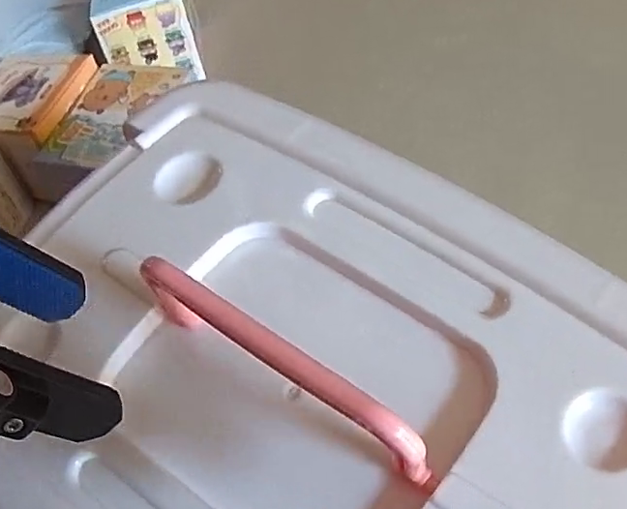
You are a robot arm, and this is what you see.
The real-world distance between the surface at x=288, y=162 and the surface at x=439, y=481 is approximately 11.9 cm.
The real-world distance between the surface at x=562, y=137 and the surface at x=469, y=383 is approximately 35.2 cm.
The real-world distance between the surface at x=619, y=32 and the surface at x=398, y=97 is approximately 20.4 cm.
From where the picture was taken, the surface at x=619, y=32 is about 55.4 cm away.
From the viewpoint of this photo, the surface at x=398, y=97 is 53.6 cm away.
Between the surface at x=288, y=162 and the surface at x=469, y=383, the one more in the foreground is the surface at x=469, y=383.
